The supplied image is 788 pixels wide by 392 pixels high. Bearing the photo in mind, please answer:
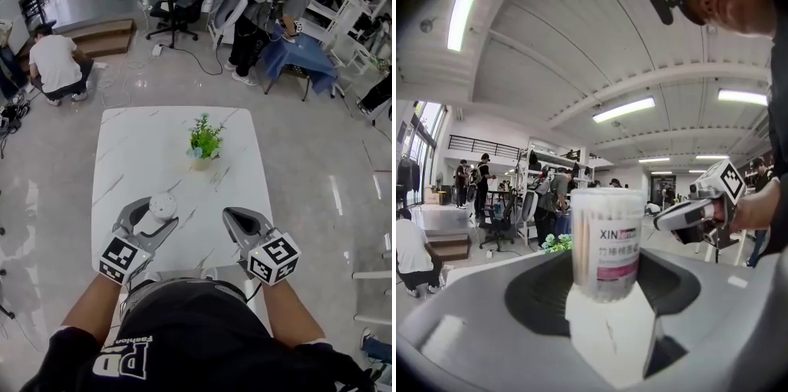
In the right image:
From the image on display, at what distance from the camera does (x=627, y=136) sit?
10.604 feet

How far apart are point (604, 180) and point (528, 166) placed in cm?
420.3

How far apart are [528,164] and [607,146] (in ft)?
9.052

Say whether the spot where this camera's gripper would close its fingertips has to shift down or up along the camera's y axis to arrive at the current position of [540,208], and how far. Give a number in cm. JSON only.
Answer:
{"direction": "down", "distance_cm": 13.5}

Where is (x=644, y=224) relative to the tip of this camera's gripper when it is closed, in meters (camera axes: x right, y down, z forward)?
(1.892, 0.993, 3.724)

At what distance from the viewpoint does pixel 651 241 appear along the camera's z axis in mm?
2418

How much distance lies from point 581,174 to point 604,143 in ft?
4.776

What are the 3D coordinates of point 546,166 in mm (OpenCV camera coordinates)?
(-1015, -651, 2441)

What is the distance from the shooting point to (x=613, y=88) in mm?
1433

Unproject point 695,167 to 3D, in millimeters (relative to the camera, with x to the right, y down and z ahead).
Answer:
(5191, -1462, 4480)

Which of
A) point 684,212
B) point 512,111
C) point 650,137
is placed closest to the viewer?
point 684,212

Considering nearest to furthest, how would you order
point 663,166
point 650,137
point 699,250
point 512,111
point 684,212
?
point 684,212 → point 699,250 → point 512,111 → point 650,137 → point 663,166

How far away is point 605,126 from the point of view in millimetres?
2842

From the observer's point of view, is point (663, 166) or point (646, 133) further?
point (663, 166)

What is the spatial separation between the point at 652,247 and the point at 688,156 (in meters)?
4.147

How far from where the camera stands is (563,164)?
316.3 centimetres

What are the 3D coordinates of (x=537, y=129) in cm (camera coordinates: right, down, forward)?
(-144.2, -173.3, 261.3)

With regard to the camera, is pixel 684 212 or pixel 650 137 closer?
pixel 684 212

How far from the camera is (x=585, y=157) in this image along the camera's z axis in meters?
3.909

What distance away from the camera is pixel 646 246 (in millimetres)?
2148

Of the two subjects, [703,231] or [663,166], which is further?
[663,166]

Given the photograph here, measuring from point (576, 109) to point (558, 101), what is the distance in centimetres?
44.7

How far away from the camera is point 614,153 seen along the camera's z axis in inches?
186.14

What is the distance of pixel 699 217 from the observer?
0.144 meters

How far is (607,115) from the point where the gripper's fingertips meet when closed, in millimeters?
2280

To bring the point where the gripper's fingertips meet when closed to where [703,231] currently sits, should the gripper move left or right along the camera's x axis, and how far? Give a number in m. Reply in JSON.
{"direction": "right", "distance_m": 0.217}

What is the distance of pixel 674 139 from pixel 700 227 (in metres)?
4.054
